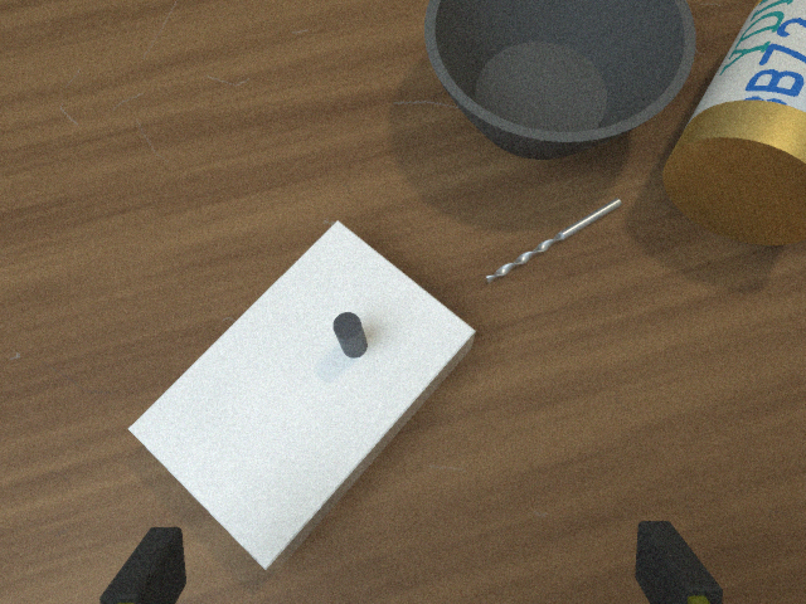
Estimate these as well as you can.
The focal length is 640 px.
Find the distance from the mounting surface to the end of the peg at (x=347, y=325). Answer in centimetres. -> 2.0cm.
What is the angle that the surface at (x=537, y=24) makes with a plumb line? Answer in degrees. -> 28 deg.
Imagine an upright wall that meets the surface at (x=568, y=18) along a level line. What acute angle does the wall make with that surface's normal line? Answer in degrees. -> 63 deg.
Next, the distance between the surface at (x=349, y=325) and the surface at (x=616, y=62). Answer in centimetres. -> 14.5cm.
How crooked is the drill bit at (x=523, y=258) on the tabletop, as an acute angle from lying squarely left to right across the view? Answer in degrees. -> 32 deg.
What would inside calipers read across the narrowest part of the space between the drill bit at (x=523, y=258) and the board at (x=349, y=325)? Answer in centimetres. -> 2.1cm.
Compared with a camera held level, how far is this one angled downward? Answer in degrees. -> 70 deg.
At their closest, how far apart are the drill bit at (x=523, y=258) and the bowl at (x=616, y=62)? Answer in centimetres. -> 2.0cm.
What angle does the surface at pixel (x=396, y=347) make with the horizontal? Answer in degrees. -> 0 deg.
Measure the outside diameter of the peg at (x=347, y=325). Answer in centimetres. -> 0.8cm.
